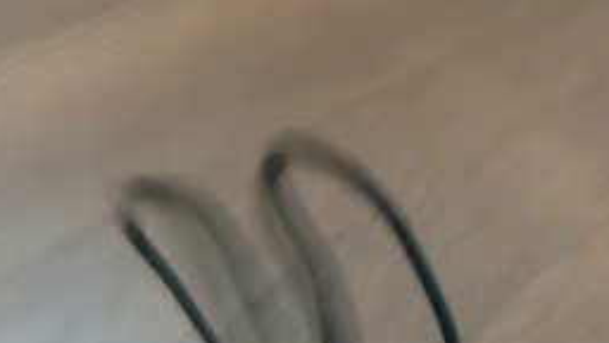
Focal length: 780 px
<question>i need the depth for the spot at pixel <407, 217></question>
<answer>23.7 inches</answer>
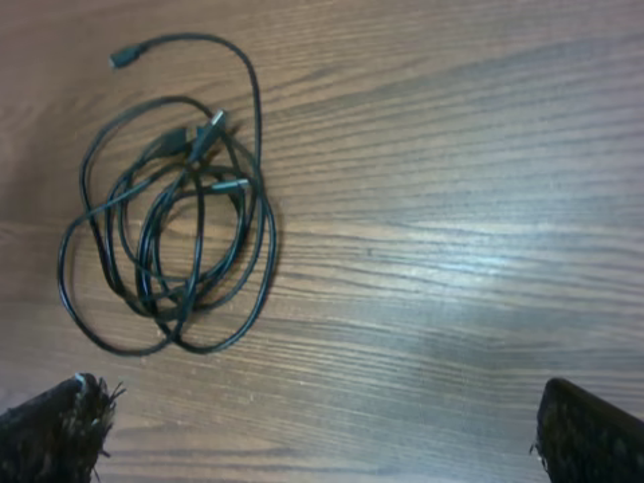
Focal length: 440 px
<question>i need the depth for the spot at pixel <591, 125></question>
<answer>10.4 inches</answer>
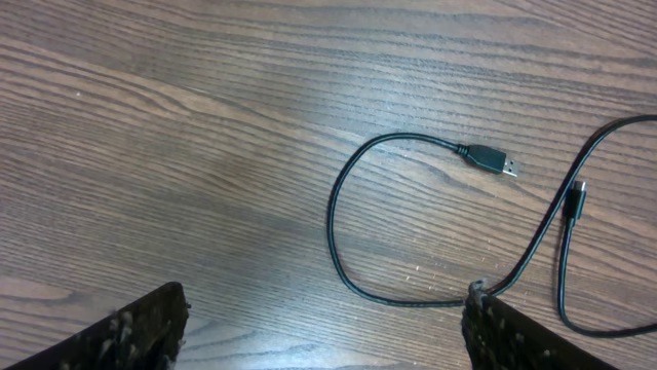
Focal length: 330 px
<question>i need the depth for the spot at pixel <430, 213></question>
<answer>10.0 inches</answer>
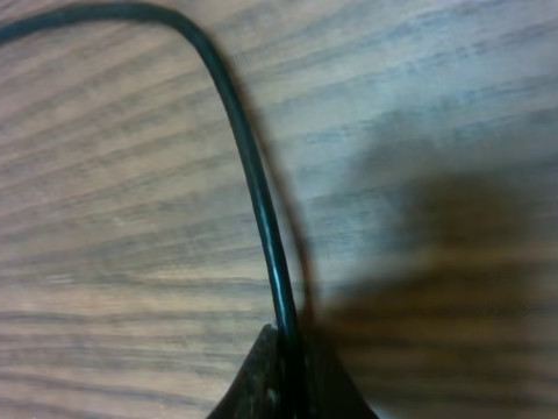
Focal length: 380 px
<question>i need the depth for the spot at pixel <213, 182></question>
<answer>4.2 inches</answer>
